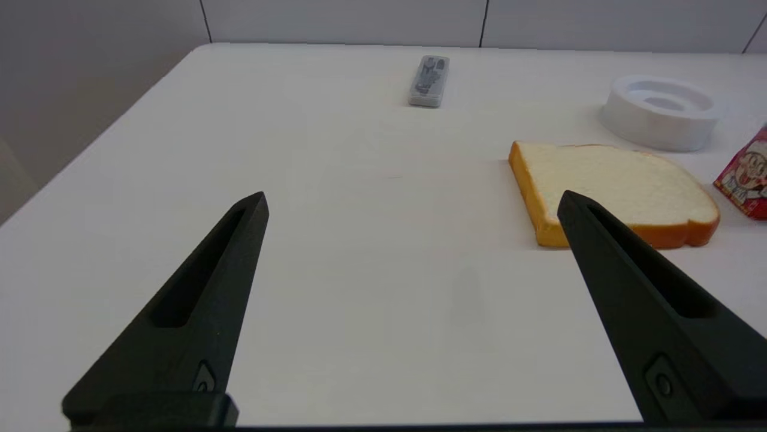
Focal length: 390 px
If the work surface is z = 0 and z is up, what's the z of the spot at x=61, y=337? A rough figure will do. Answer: 0cm
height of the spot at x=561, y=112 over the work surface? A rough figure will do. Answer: 0cm
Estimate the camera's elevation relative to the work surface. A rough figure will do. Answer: 18cm
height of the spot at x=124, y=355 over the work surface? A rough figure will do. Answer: 12cm
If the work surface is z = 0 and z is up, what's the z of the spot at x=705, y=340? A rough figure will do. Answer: 12cm
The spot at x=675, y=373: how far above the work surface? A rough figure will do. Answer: 12cm
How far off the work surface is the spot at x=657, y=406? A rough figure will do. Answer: 11cm
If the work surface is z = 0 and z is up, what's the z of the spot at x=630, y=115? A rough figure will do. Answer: 2cm
